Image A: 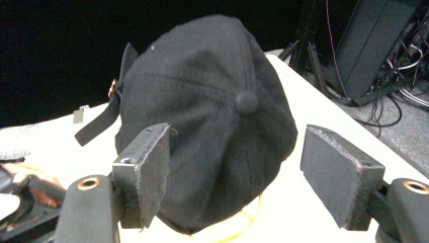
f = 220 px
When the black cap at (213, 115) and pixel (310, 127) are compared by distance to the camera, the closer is pixel (310, 127).
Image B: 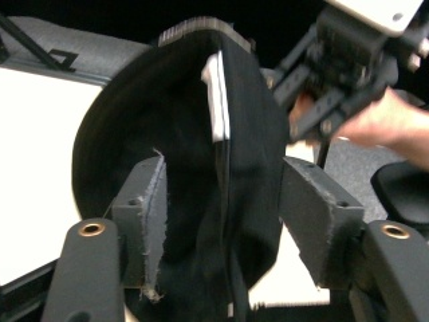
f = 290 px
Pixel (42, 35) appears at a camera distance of 1.683 m.
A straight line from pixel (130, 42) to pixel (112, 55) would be 0.183 m long.
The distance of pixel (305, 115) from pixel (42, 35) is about 1.968 m.
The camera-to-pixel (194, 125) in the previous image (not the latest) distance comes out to 0.158 m.
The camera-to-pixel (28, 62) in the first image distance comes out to 0.971 m.
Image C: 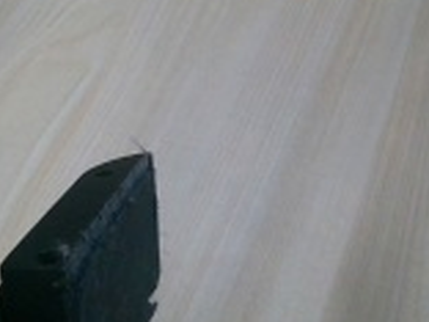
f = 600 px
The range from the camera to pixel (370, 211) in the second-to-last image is 1.264 m.
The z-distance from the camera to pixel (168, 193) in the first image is 0.166 m.
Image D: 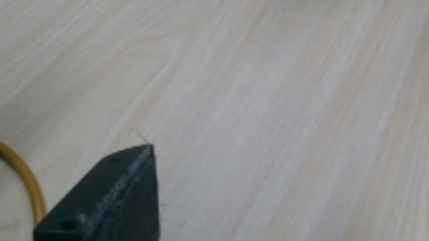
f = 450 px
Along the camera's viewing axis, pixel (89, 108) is 0.241 m out.
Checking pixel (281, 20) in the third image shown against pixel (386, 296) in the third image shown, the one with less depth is pixel (386, 296) in the third image shown.
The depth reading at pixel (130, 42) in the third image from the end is 1.783 m.
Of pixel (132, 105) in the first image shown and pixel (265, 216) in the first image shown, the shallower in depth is pixel (132, 105) in the first image shown.
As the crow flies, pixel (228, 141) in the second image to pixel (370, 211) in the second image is 1.333 m.
